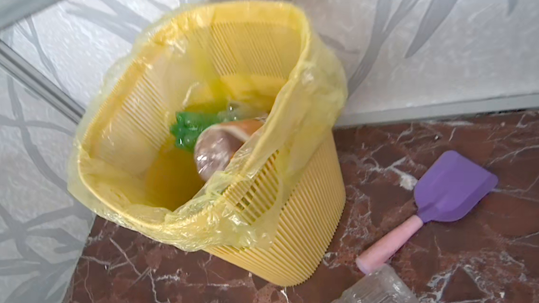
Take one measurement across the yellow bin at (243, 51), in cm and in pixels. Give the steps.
Actual size ~ 24.7 cm
Opposite edges: (181, 248), (272, 1)
Size in pixels = sqrt((272 - 181)**2 + (248 - 1)**2) = 263 px
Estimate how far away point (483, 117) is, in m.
0.471
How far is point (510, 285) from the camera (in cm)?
37.2
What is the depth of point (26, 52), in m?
0.676
